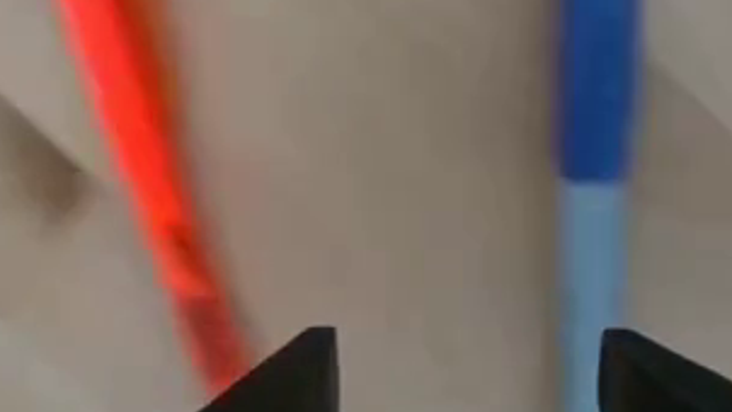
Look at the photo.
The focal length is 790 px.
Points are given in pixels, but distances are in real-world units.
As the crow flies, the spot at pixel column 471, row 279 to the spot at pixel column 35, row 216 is 93 millimetres.
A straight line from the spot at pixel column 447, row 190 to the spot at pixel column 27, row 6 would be 88 millimetres long.
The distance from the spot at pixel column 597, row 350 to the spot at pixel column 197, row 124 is 90 millimetres.
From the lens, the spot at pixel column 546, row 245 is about 152 millimetres away.
